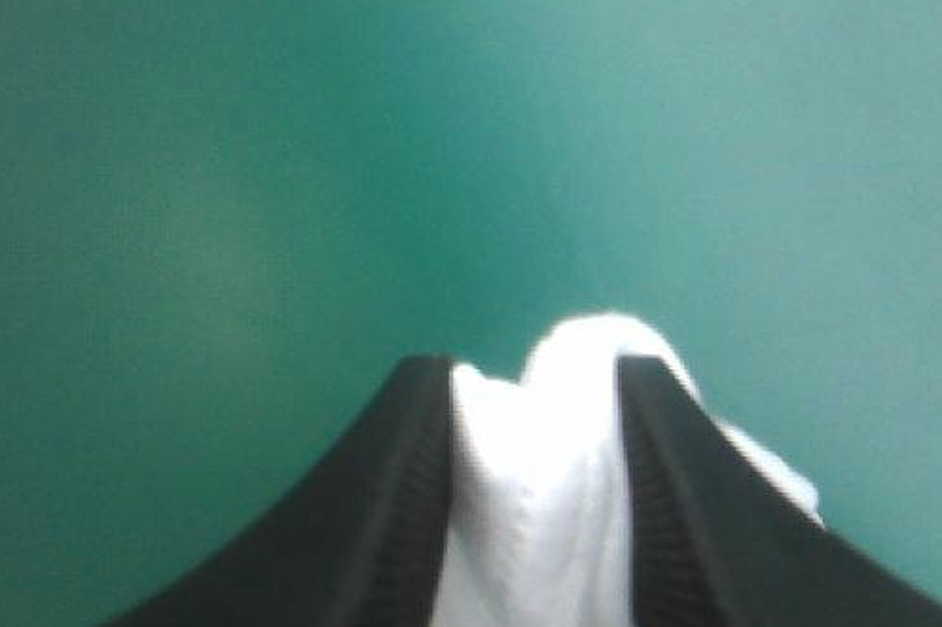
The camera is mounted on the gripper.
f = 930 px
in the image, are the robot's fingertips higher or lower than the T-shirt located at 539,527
higher
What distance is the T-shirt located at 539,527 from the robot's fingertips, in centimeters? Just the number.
1.2
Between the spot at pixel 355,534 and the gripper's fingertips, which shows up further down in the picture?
the spot at pixel 355,534
